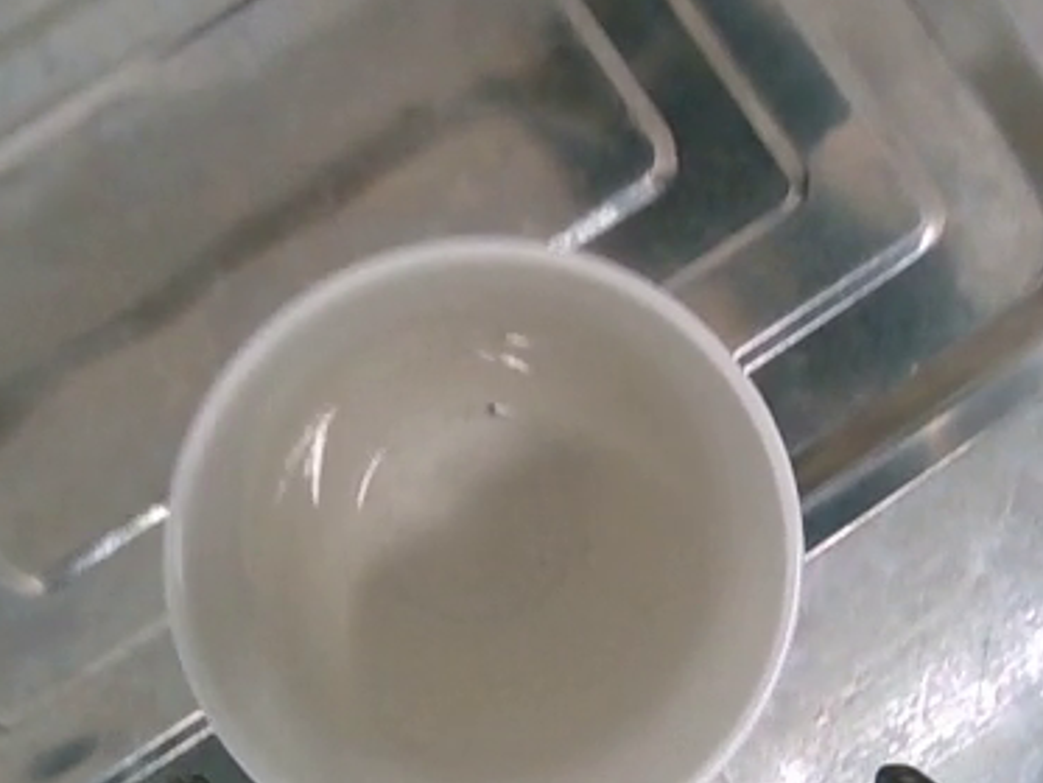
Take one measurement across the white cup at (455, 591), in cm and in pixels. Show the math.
Physical span ≈ 8.0 cm
Edges: (169, 594), (798, 589)
Span in the image = √((798 − 169)² + (594 − 589)²) = 629 px
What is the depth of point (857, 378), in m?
0.247
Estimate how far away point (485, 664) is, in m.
0.236
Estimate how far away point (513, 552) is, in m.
0.238
